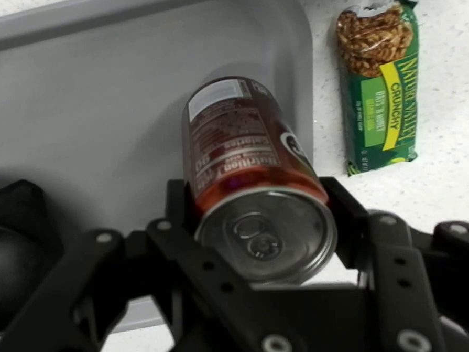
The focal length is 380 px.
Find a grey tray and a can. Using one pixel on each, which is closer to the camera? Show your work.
Grey tray: at (37, 95), depth ≈ 24.4 cm
Can: at (268, 226), depth ≈ 14.4 cm
Depths: 14.4 < 24.4
Closer to the camera: can
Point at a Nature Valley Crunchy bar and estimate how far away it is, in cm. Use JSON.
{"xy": [377, 27], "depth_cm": 22.2}
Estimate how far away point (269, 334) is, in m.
0.07
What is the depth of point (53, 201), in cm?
29.5
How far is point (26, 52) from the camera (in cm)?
22.7
